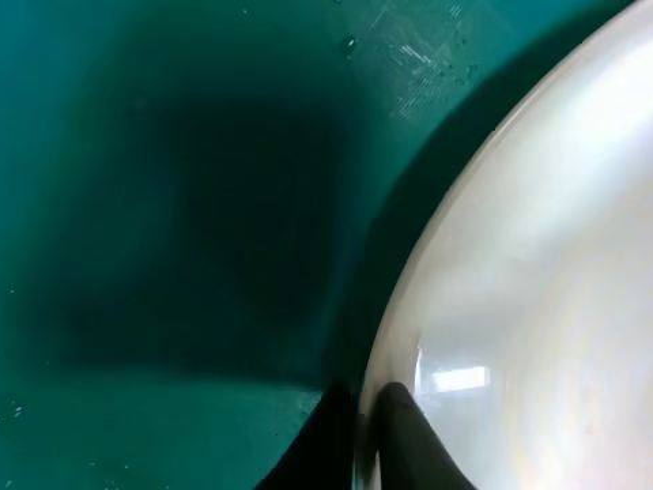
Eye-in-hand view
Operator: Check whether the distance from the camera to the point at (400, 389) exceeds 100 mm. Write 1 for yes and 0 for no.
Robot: 0
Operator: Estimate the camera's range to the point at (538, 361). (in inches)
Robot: About 4.0 in.
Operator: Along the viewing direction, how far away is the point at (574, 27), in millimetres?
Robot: About 84 mm.
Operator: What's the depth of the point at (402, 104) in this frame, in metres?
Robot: About 0.087 m.
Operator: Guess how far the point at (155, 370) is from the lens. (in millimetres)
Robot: About 103 mm.
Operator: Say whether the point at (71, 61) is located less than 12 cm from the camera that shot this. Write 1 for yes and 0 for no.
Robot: 1
